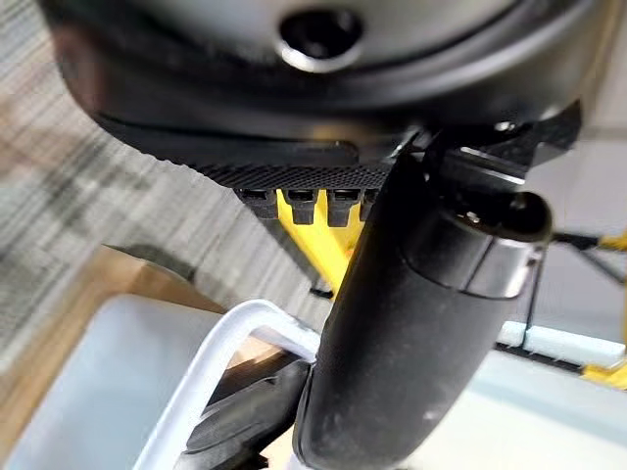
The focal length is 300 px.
Depth-wise, of the spot at (95, 249) and the spot at (194, 350), the nearer is the spot at (194, 350).
The distance from the camera to the spot at (241, 169) is seventy-seven millimetres.
The camera sees the spot at (410, 441) at a depth of seventy-eight millimetres.
